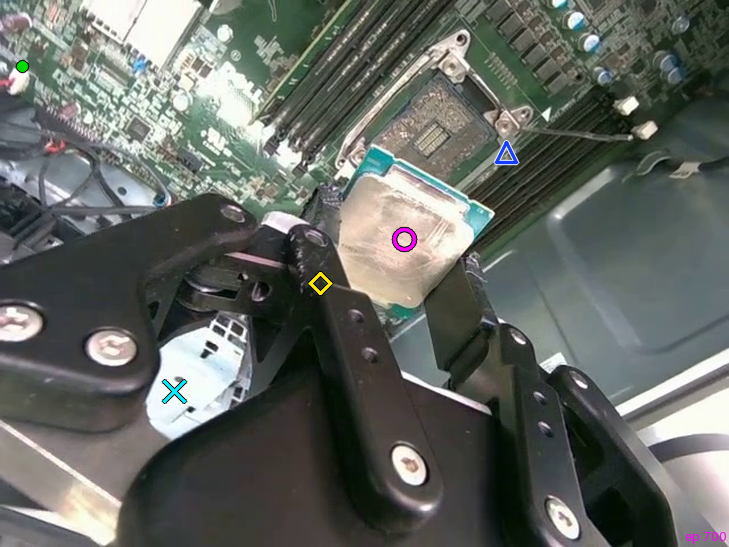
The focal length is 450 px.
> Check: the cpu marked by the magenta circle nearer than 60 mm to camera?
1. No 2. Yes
1
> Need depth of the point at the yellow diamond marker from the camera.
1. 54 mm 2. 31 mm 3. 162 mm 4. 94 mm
4
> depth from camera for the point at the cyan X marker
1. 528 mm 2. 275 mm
2
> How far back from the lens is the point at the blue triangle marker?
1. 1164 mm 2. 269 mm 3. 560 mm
2
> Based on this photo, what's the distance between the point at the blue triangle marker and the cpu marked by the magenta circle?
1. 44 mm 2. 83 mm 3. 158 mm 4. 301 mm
3
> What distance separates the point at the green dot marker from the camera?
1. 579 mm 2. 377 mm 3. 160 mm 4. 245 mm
4
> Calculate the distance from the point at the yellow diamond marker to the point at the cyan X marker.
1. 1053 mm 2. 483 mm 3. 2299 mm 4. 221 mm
4
